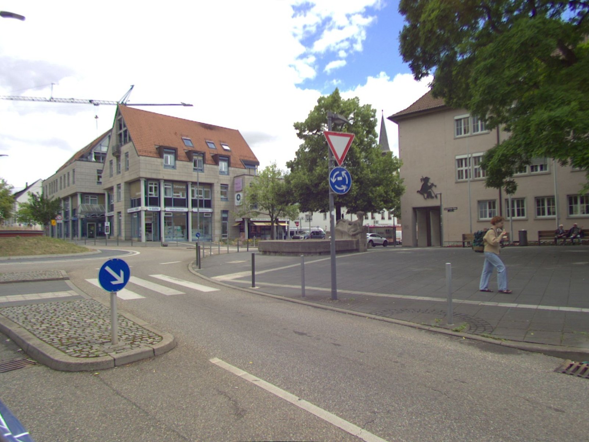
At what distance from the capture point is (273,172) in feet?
145

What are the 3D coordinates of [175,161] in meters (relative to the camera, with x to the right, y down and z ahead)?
(-14.14, -6.85, 43.10)

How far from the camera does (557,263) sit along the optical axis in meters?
13.0

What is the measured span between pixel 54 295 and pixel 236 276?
538cm

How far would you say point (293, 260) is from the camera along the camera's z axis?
693 inches

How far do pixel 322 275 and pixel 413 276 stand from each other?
2851 millimetres

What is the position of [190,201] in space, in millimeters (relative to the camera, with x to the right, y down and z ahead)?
(-12764, -2285, 44451)

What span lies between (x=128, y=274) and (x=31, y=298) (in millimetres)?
5630

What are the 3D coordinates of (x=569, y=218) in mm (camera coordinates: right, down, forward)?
(19292, -133, 26478)

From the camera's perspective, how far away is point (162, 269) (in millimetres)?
15965

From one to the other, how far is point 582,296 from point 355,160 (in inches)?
800

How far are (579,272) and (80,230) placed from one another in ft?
184

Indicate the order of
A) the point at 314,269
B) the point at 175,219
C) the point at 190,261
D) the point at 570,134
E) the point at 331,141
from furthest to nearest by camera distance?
1. the point at 175,219
2. the point at 190,261
3. the point at 314,269
4. the point at 570,134
5. the point at 331,141

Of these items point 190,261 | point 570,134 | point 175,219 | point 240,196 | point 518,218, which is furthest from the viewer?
point 240,196

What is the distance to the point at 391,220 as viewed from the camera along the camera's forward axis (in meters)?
59.7

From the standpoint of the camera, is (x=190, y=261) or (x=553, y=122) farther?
(x=190, y=261)

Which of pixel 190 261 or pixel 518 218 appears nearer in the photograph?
pixel 190 261

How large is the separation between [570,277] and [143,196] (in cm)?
3922

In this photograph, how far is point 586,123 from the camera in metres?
9.90

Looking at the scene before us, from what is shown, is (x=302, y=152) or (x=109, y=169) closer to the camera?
(x=302, y=152)

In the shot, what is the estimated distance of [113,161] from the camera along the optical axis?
46.3 metres

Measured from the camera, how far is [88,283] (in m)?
11.1

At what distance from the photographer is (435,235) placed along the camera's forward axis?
40193 mm
